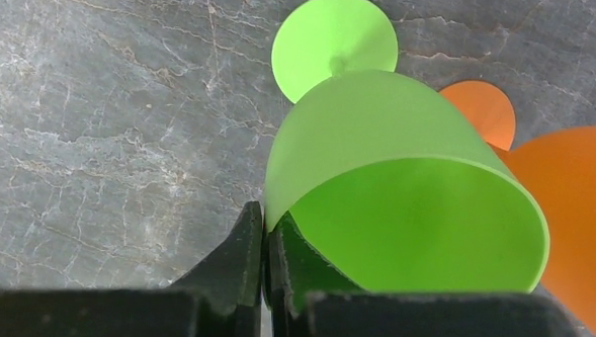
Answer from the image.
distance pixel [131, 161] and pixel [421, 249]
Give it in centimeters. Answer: approx. 19.1 cm
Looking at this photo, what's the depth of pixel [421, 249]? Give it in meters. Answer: approx. 0.161 m
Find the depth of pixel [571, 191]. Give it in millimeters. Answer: approx. 170 mm
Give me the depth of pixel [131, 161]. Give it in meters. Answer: approx. 0.274 m
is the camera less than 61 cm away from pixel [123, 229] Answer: yes
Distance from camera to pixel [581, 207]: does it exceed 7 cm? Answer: yes
